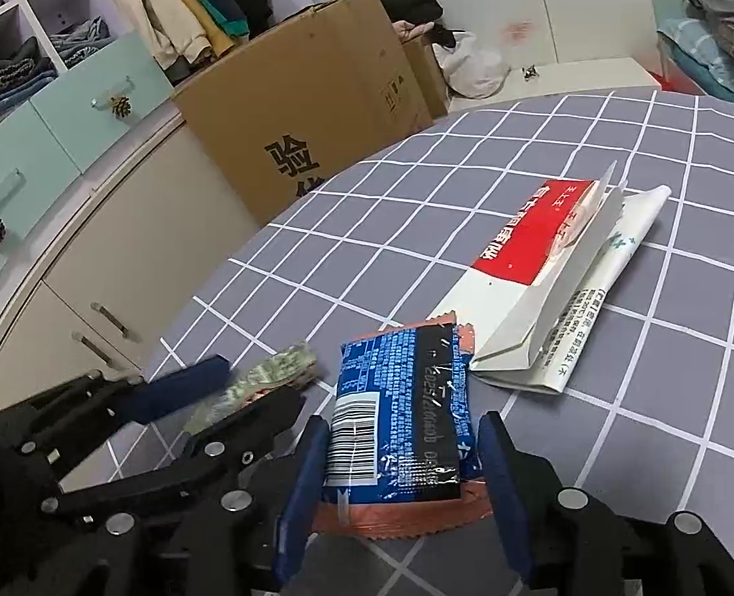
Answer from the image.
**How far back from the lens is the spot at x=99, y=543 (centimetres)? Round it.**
Somewhere near 6 centimeters.

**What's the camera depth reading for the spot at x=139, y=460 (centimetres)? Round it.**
It's about 19 centimeters away.

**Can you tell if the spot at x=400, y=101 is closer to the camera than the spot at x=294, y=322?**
No.

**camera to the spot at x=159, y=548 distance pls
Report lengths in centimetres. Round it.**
6 centimeters or so.

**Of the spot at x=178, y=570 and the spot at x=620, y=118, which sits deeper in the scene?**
The spot at x=620, y=118 is the farther one.

